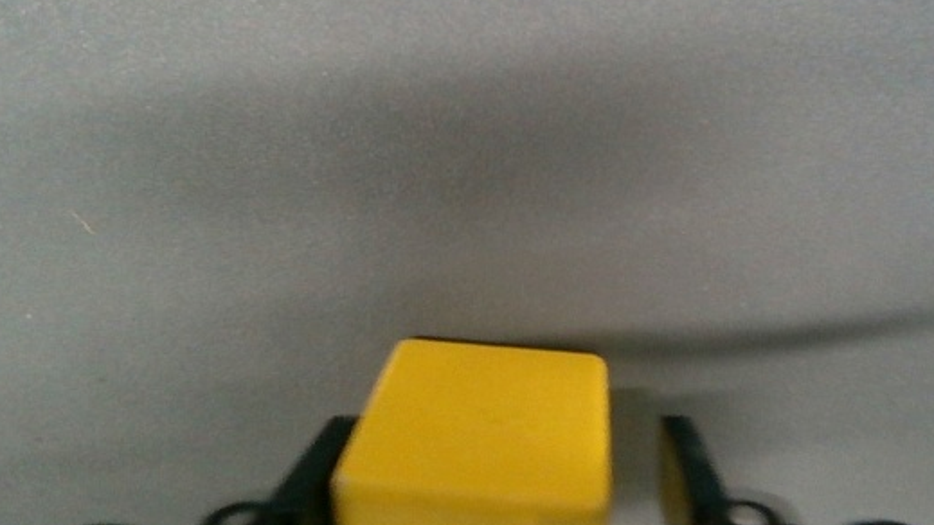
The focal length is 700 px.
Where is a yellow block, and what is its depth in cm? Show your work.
Location: (472, 477)
Endpoints: (332, 489), (609, 489)
Apparent size = 609 − 332 = 277 px
True size ≈ 4.7 cm
Distance from the camera = focal length × true size / apparent size = 700 × 4.7 / 277 = 11.9 cm
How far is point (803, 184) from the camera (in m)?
0.146
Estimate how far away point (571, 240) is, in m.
0.153
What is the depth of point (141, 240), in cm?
15.9
